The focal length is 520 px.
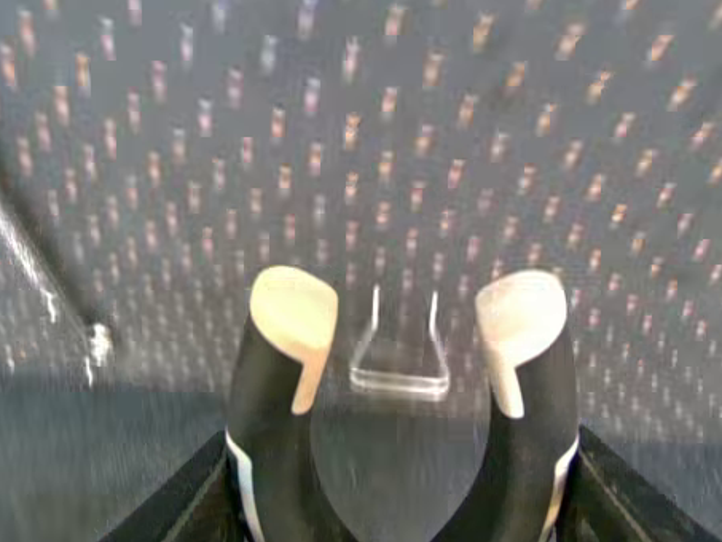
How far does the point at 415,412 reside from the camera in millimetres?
335

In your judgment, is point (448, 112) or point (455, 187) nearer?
point (448, 112)

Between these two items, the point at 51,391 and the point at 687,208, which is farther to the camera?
the point at 51,391

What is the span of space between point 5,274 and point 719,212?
337mm

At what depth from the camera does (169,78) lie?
177 millimetres

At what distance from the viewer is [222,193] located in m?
0.213

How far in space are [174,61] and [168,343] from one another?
0.617ft

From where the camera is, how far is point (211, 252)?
244mm

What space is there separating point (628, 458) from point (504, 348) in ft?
0.988

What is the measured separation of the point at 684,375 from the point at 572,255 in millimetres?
118

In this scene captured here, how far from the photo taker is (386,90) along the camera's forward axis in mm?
168

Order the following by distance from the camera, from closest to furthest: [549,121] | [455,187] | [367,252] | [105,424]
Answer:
[549,121] → [455,187] → [367,252] → [105,424]

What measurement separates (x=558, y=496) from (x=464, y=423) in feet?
0.837

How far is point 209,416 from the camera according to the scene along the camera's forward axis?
1.084 ft

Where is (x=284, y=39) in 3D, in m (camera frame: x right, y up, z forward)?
(-0.023, 0.072, 0.161)

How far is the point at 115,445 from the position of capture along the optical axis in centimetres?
32.0

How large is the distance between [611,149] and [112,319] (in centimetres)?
27.2

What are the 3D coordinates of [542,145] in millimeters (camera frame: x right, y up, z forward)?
(62, 43, 174)

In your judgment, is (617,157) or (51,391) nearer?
(617,157)

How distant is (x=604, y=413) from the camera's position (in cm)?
30.8

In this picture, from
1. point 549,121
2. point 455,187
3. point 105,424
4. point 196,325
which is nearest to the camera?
point 549,121

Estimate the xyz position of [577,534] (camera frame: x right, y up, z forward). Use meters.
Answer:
(0.038, -0.046, 0.089)

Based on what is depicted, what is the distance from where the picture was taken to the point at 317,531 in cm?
9.2
